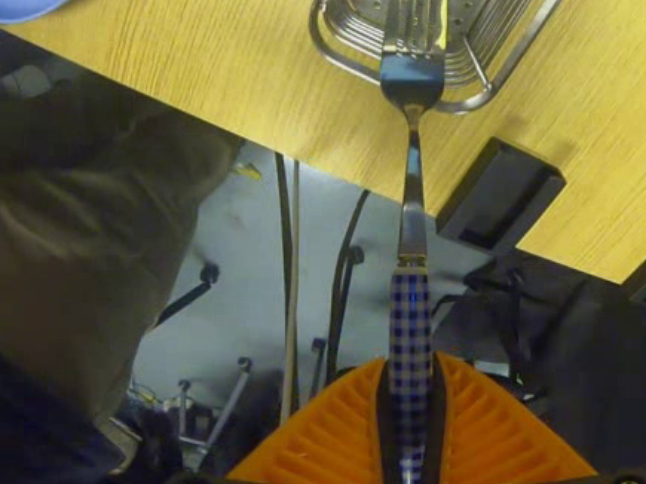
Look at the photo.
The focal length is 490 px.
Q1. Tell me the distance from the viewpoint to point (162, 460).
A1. I'd estimate 0.634 meters.

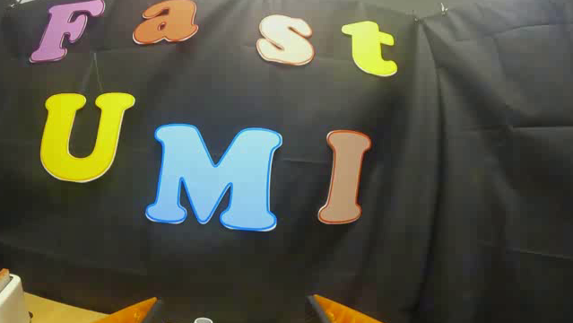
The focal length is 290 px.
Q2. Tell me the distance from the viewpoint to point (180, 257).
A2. I'd estimate 0.734 meters.

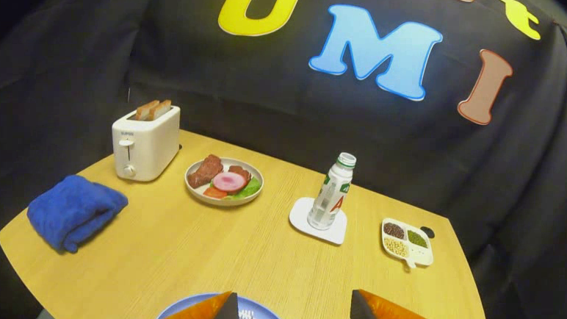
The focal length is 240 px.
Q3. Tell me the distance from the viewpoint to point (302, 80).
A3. I'd estimate 0.733 meters.

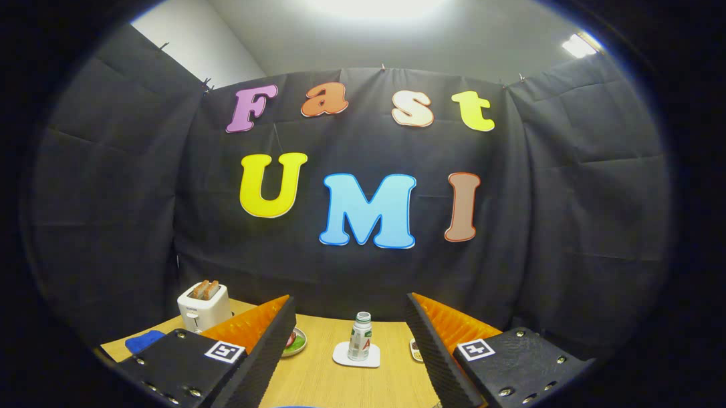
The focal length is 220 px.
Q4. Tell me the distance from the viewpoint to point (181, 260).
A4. I'd estimate 0.833 meters.

